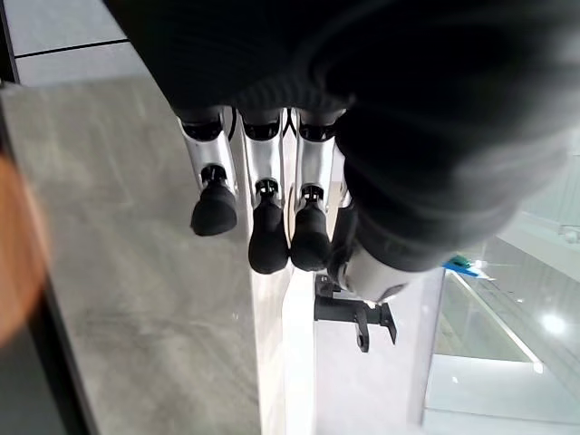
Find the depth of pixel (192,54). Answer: ~61 millimetres
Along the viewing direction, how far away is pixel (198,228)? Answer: ~124 millimetres
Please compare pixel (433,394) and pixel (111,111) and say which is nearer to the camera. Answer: pixel (111,111)
